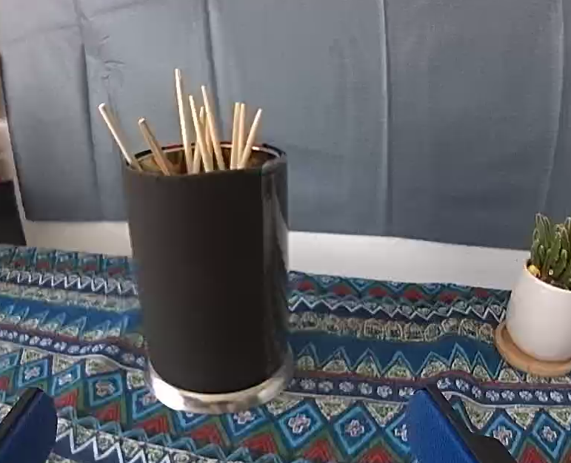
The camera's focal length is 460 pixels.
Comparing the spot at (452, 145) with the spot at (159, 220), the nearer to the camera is the spot at (159, 220).
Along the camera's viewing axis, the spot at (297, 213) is 0.579 m out.
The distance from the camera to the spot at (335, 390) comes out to 0.317 m.
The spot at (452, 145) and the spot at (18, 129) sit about 0.642 m from each other.
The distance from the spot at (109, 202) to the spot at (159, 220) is 0.429 m.
